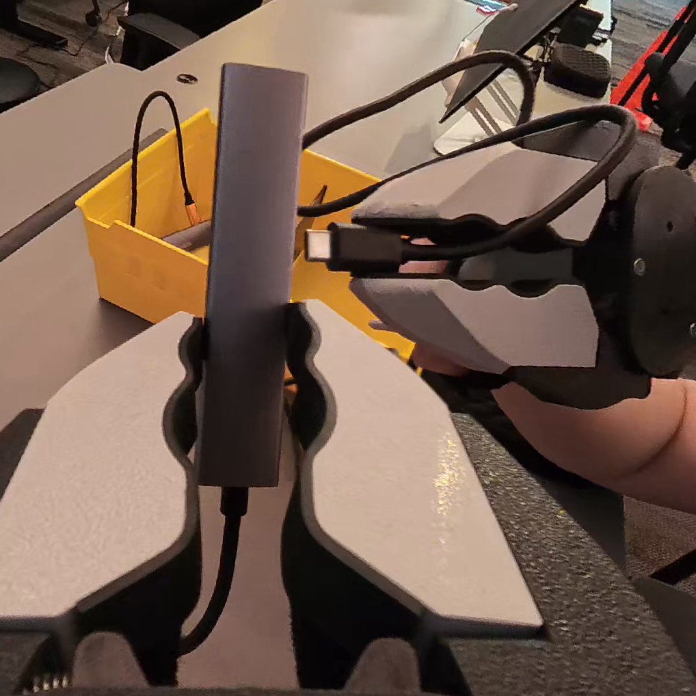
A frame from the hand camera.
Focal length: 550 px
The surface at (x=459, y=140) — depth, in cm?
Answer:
97.4 cm
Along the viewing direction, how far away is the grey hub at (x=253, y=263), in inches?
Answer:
5.3 in
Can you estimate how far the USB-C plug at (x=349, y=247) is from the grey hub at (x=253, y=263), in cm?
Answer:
2.6 cm
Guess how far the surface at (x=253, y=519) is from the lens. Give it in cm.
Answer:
38.2 cm
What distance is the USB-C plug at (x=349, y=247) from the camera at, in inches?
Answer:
5.7 in
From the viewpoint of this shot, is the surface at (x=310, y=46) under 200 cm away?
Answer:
Yes
